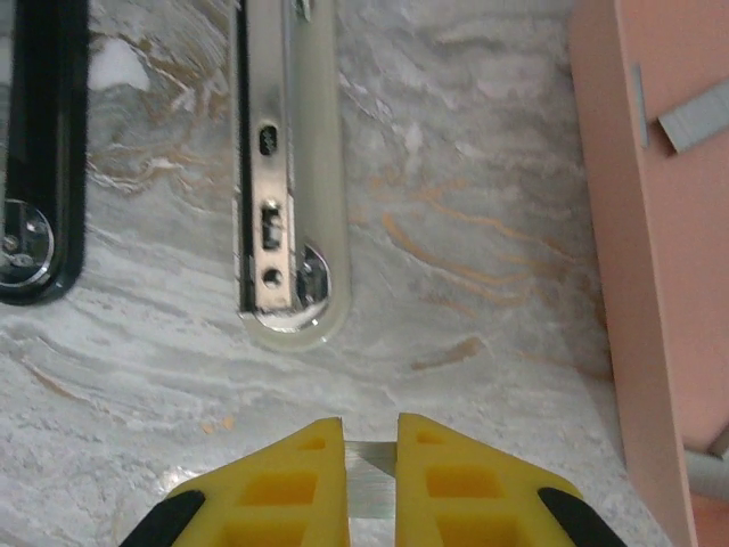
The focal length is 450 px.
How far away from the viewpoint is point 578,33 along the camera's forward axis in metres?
0.13

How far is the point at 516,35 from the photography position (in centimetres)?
14.2

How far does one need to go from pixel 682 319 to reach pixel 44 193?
0.684 feet

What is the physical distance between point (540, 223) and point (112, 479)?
16.9 cm

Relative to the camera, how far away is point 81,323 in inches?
6.06

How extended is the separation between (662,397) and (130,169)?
0.17 metres

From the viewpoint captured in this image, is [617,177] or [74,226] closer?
[617,177]

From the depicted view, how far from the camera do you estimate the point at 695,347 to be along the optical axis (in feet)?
0.45

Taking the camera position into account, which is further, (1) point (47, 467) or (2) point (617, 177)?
(1) point (47, 467)

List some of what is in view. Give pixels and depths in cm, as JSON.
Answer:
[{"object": "black stapler", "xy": [40, 148], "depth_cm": 14.5}, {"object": "short staple strip", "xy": [367, 484], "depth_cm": 9.9}, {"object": "marble tabletop", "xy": [478, 227], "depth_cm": 14.4}, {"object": "pink tray", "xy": [650, 251], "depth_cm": 9.7}, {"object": "pale stapler", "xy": [291, 171], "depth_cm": 11.7}]

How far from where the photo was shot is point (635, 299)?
4.40 inches

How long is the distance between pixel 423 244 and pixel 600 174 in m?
0.06

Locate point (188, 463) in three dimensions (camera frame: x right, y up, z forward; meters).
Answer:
(-0.061, -0.065, 0.152)

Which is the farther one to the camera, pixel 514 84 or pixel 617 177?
pixel 514 84

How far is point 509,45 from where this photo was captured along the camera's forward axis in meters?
0.14

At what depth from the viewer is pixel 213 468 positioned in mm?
151

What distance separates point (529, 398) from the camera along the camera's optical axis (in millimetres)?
143

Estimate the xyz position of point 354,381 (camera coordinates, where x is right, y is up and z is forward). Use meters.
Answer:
(-0.004, -0.035, 0.147)
